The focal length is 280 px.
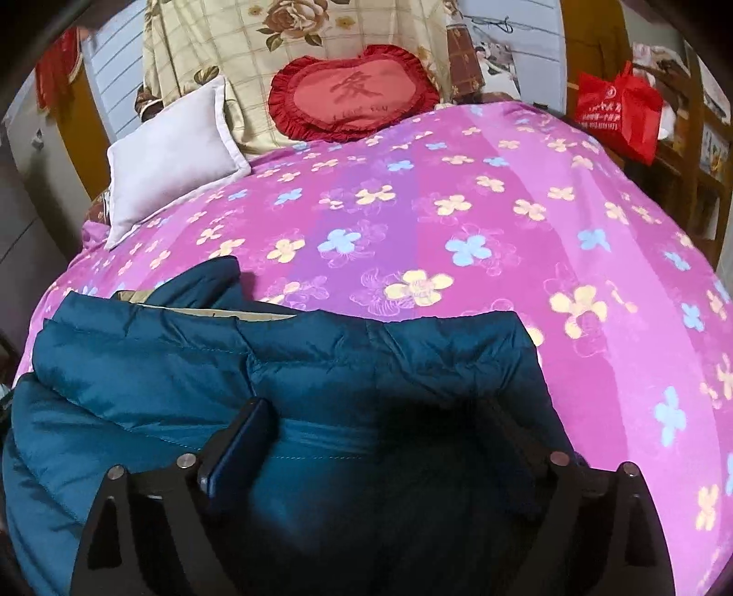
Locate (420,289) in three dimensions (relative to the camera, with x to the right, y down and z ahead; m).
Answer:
(0.035, -0.024, 0.191)

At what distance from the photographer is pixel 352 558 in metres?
0.079

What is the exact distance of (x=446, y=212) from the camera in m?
0.246

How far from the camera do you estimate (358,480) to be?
4.32 inches

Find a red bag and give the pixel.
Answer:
(619, 107)

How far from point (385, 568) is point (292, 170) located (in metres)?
0.496

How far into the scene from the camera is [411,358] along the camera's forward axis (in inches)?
5.17

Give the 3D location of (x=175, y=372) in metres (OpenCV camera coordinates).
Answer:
(-0.108, 0.026, 0.130)

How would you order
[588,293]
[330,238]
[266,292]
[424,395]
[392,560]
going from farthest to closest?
[330,238], [266,292], [588,293], [424,395], [392,560]

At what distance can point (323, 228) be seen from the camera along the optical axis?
10.34 inches

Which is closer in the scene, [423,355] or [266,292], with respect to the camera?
[423,355]

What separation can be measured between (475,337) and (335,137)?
667mm

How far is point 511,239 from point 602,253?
91 mm

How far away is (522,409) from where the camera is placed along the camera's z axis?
0.108 meters

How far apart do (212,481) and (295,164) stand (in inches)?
19.63

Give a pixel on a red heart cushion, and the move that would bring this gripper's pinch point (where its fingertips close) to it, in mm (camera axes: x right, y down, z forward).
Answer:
[352,93], offset (-43, -620, 408)

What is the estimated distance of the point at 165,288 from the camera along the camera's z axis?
168 mm

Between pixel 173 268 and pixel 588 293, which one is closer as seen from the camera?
pixel 588 293

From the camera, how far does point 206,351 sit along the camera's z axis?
13.9 centimetres
